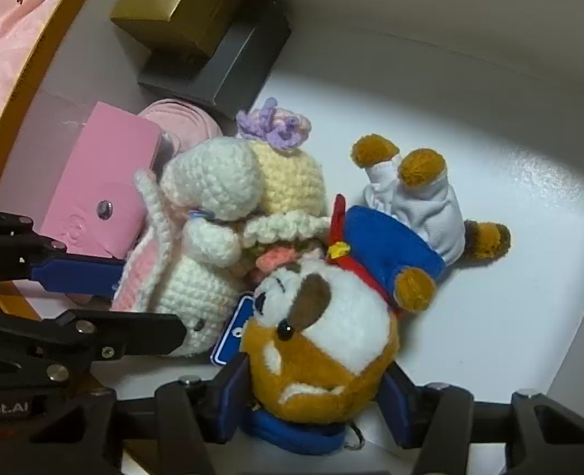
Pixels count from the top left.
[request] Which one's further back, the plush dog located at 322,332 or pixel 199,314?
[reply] Pixel 199,314
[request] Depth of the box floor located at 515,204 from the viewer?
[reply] 6.9 inches
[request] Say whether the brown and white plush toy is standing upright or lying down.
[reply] Lying down
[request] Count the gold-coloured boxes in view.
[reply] One
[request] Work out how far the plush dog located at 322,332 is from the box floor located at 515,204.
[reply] 4.5 inches
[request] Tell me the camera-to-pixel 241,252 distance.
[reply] 6.5 inches
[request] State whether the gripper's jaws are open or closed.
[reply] Open
